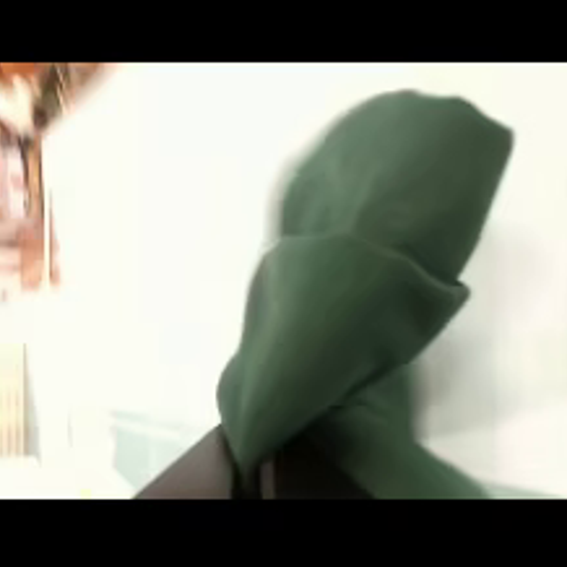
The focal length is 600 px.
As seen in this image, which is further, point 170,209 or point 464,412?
point 170,209

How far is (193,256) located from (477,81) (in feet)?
1.033

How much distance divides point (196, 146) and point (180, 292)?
13.9cm

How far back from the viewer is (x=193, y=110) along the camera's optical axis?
0.541 m

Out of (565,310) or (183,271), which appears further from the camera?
(183,271)

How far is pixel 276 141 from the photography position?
443 millimetres

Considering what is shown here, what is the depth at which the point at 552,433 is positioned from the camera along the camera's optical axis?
0.980 ft

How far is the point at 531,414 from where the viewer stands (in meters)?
0.306

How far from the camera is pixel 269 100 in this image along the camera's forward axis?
0.445 meters

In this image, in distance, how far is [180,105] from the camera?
0.561 metres

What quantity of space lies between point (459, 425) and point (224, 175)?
0.926 ft

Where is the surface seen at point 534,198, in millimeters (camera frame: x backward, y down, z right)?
(-294, -40, 118)

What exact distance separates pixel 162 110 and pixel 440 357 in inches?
15.21

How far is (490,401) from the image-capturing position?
1.061 ft

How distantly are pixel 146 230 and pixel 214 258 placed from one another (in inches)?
5.47

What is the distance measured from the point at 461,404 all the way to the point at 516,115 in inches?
6.01

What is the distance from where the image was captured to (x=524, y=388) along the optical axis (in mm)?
308

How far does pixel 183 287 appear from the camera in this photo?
573 mm

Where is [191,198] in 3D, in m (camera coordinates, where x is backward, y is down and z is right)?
(-0.555, -0.079, -0.086)

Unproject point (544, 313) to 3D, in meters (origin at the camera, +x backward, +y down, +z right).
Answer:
(-0.297, 0.015, 0.126)
